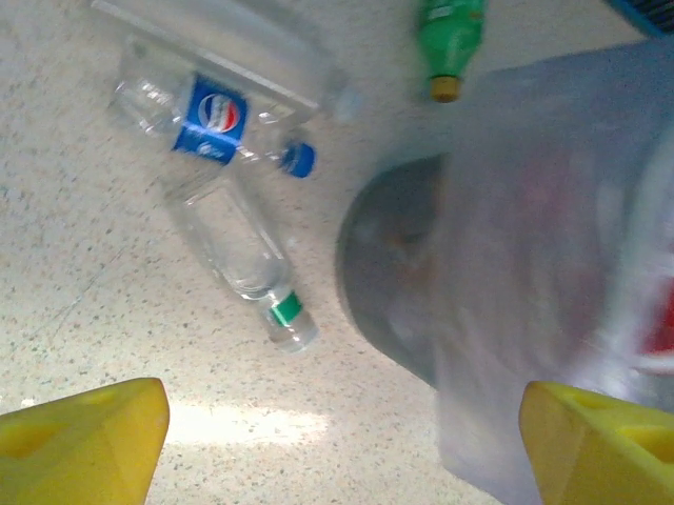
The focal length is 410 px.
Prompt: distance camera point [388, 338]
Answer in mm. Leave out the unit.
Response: 347

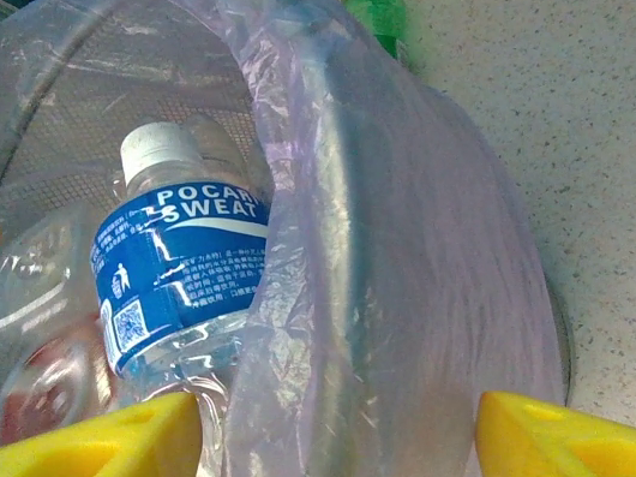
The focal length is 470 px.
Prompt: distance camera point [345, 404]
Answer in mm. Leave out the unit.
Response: 74

